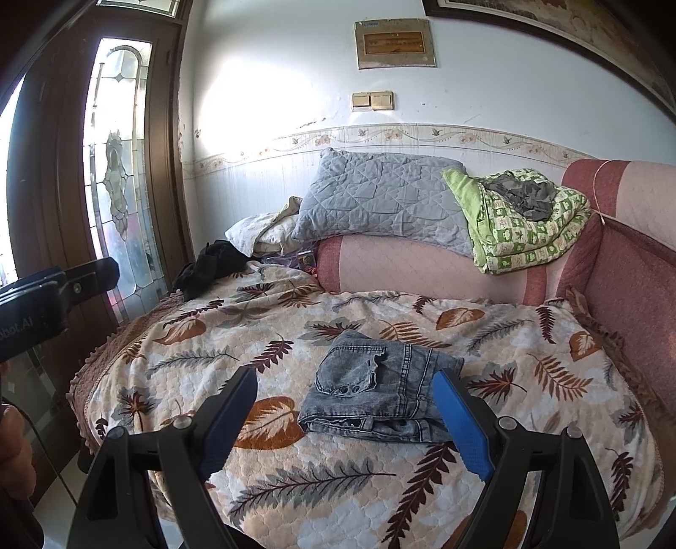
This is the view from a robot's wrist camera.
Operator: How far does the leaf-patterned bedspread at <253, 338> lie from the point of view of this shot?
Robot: about 57.7 cm
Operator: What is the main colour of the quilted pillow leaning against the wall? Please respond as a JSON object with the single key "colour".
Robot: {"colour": "grey"}
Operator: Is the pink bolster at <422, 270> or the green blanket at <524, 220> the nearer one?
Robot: the green blanket
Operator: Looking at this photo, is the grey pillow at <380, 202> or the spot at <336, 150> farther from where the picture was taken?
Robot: the spot at <336, 150>
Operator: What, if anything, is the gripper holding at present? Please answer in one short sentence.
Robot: The gripper is not holding anything.
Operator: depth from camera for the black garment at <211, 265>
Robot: about 85.3 cm
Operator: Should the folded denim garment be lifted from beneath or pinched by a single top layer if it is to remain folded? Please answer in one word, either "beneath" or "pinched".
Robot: beneath
